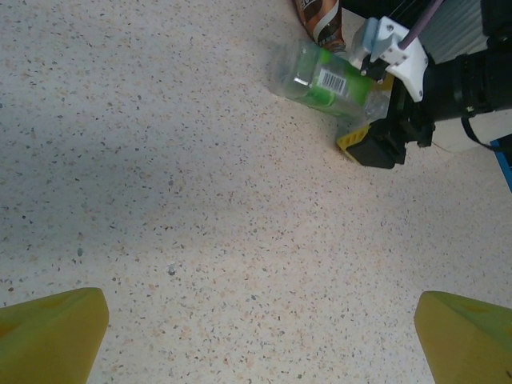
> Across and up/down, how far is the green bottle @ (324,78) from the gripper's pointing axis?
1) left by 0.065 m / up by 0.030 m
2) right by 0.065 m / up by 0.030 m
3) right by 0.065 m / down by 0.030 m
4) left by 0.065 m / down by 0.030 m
2)
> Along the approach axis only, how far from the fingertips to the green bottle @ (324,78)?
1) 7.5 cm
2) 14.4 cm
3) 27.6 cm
3)
